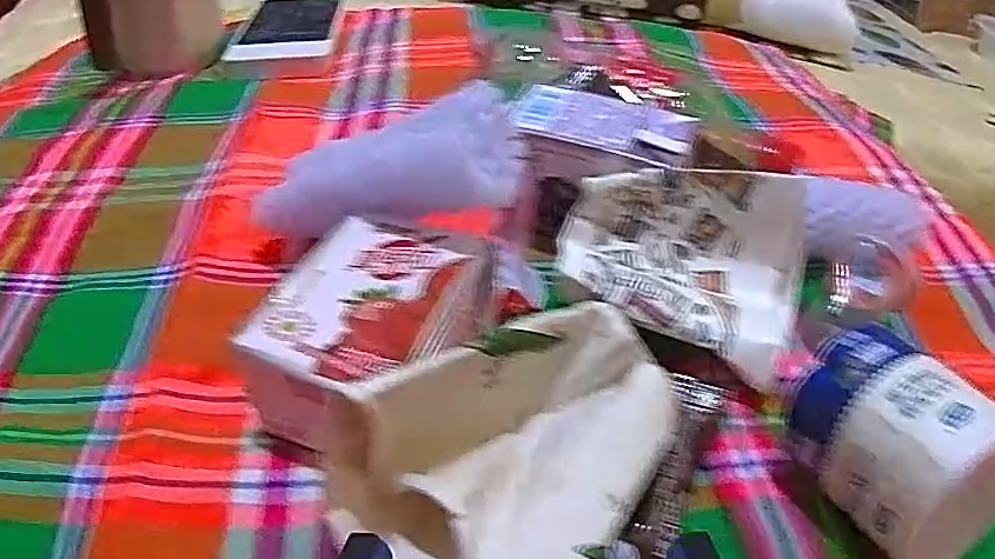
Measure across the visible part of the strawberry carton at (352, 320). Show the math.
Actual span ~ 7.2 cm
Edge pixels: (250, 398), (450, 247)
Span in pixels = sqrt((450 - 250)**2 + (398 - 247)**2) = 251 px
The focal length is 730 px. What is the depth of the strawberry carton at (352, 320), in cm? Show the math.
Depth = focal length * actual span / span in pixels = 730 * 7.2 / 251 = 20.9 cm
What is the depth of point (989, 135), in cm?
71.1
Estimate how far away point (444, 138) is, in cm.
20.4
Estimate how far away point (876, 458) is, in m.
0.165
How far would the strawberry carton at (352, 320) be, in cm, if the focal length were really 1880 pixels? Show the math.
Depth = focal length * actual span / span in pixels = 1880 * 7.2 / 251 = 53.9 cm
